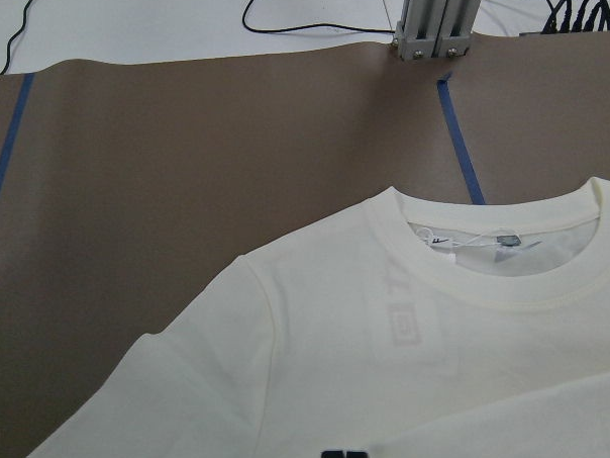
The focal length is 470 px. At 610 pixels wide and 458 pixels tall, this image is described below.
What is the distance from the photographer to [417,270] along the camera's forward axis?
13.56 inches

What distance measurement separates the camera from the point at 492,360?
0.310m

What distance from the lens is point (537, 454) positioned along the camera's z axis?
254 mm

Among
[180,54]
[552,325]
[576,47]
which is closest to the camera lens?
[552,325]

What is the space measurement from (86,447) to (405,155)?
0.318m

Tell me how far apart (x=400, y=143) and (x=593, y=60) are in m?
0.224

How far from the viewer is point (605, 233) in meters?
0.357

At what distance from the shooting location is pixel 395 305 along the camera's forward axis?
0.331 meters

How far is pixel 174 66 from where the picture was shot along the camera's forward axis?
46.4cm

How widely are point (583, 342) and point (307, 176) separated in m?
0.235

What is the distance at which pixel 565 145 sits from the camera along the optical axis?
15.83 inches

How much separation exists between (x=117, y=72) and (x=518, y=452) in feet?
1.504

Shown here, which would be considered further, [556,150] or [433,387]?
[556,150]

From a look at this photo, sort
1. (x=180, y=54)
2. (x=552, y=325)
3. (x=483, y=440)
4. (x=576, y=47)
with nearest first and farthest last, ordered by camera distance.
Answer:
(x=483, y=440)
(x=552, y=325)
(x=576, y=47)
(x=180, y=54)

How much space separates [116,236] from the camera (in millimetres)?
367

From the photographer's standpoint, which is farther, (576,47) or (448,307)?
(576,47)

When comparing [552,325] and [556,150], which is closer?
[552,325]

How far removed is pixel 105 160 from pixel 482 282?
32.5 centimetres

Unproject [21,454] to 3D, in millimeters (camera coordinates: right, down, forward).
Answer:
(-176, 140, 289)

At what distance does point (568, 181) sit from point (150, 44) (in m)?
0.547

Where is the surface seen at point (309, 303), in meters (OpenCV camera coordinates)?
(0.003, 0.053, 0.333)

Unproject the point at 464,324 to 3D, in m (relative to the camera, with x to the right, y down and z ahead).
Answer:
(0.110, 0.066, 0.323)

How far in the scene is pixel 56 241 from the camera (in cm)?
36.5
